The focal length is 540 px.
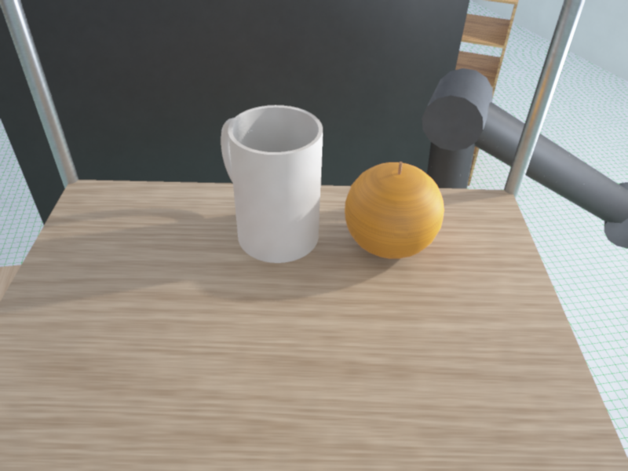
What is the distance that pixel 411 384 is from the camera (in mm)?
365

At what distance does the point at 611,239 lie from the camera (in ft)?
2.771

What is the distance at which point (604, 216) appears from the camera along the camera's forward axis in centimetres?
81.2

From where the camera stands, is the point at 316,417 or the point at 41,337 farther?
the point at 41,337

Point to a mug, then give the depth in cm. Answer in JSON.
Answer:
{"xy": [275, 180], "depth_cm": 39.2}

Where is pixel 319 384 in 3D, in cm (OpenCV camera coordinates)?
(0.3, 9.9, 36.3)

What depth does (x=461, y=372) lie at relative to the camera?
373 mm

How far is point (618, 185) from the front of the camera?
79.7cm

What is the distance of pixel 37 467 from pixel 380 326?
236 mm

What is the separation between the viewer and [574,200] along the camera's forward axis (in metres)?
0.785

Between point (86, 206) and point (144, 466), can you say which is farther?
point (86, 206)

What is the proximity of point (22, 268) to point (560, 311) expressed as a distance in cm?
42.4

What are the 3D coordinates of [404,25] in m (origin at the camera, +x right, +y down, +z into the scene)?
(0.158, -0.366, 0.950)

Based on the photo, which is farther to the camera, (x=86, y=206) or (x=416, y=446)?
(x=86, y=206)

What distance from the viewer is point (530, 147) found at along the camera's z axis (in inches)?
19.28

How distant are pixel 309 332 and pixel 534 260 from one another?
0.669ft

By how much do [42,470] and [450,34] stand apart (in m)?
0.919

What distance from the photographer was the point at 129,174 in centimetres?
105.5
